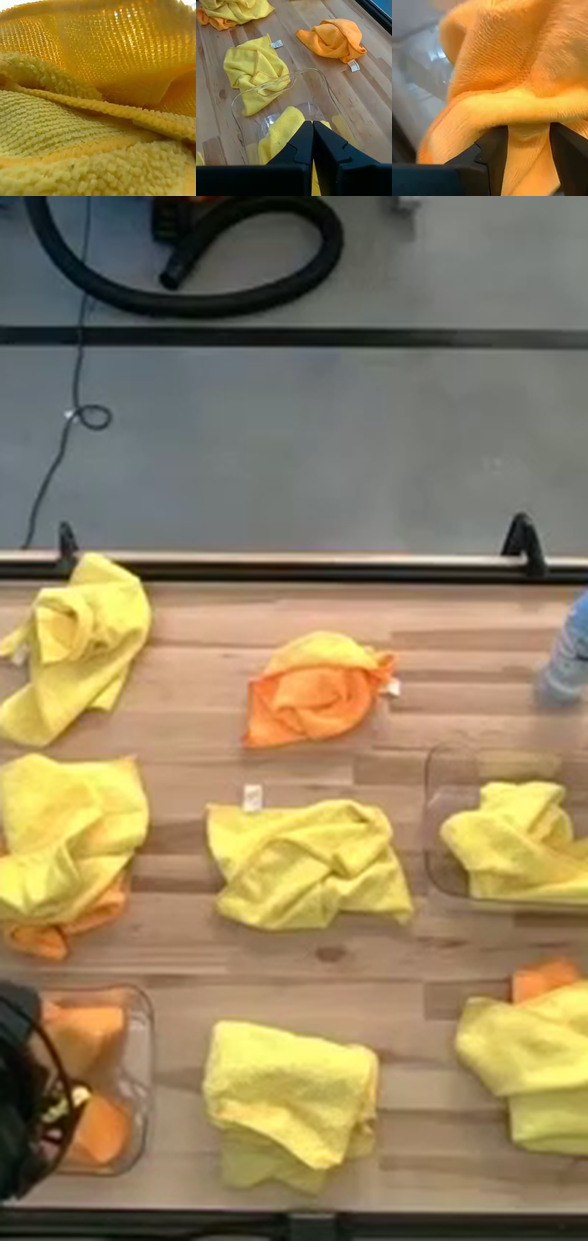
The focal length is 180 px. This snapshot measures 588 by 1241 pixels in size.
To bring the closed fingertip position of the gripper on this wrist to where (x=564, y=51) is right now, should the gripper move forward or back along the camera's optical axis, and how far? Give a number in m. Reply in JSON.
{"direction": "back", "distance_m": 0.018}

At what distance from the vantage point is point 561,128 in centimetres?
8.7

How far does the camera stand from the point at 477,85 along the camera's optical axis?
11.2 centimetres

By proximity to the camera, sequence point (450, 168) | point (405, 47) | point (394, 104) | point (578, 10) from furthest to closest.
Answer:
point (394, 104) → point (405, 47) → point (578, 10) → point (450, 168)

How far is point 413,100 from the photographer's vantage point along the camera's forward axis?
18.7cm

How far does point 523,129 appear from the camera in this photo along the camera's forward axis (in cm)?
10.4

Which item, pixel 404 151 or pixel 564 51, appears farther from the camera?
pixel 404 151

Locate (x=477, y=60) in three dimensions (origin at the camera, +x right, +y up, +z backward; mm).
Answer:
(-7, 22, -104)

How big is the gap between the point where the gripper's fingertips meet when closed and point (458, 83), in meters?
0.054

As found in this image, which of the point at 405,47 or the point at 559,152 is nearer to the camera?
the point at 559,152

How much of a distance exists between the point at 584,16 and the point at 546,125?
2.43 inches

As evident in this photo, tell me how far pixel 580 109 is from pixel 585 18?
0.047 metres

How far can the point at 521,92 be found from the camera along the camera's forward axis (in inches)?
4.17

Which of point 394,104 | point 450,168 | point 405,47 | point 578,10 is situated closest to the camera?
point 450,168

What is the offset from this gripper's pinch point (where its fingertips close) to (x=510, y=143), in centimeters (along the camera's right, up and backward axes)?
(-1.2, -0.9, -0.4)

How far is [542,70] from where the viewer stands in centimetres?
9.8

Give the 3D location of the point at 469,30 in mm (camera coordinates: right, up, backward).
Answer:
(-12, 39, -104)

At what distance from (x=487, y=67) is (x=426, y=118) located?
11.4 centimetres

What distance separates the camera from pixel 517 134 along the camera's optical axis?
0.108m

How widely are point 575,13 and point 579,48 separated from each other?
0.057 feet

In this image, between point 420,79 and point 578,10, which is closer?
point 578,10

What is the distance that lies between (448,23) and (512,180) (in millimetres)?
111

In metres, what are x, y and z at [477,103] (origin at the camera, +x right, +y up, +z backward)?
(-0.006, -0.003, -0.100)

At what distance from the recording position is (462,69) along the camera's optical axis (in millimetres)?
110

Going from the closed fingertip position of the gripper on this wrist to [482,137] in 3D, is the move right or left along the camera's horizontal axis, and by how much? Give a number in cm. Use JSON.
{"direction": "left", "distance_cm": 2.9}

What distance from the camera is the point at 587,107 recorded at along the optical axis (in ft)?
0.306

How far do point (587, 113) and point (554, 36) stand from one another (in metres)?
0.048
